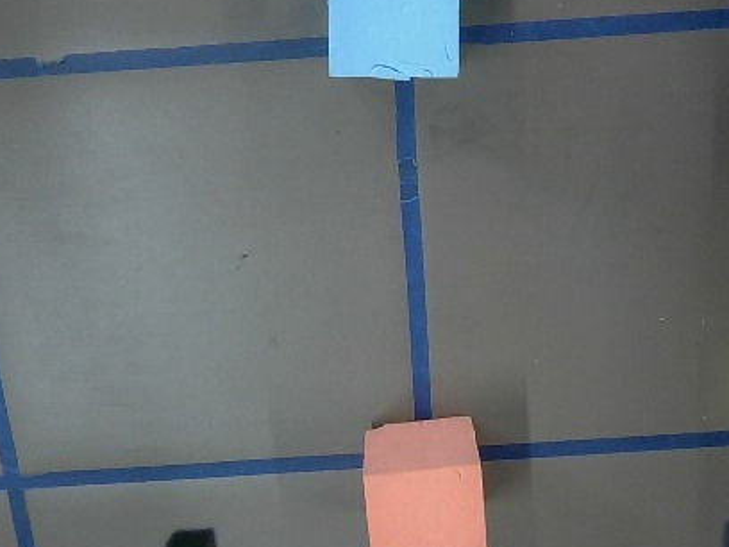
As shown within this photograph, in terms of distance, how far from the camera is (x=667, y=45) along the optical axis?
0.420m

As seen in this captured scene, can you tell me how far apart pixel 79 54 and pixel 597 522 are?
39.6 centimetres

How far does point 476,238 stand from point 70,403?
0.252 m

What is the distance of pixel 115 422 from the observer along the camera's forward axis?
494 millimetres

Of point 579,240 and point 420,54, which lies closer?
point 420,54

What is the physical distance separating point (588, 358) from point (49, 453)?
1.048 feet

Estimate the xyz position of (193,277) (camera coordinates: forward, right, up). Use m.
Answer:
(0.467, -0.094, -0.002)

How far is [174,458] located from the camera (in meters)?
0.500

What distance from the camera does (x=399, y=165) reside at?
44.4 centimetres

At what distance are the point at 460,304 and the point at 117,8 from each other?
9.43 inches

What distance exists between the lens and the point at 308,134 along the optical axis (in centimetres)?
44.1

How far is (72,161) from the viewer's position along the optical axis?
0.451 metres

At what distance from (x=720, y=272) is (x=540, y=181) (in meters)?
0.115

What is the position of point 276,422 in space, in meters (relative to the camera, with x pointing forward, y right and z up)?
(0.490, -0.051, -0.087)

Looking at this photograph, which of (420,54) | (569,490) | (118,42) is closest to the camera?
(420,54)

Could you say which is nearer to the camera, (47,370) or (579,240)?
(579,240)

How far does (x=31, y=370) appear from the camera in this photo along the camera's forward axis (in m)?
0.487

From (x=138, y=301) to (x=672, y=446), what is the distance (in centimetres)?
31.9

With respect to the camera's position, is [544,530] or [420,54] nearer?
[420,54]

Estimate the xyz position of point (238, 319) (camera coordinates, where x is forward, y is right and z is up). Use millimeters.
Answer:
(473, -71, -25)

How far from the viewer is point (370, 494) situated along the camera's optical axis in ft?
1.412

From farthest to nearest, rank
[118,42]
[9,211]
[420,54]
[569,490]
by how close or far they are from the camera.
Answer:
[569,490] → [9,211] → [118,42] → [420,54]

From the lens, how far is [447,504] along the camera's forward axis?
43.1 centimetres
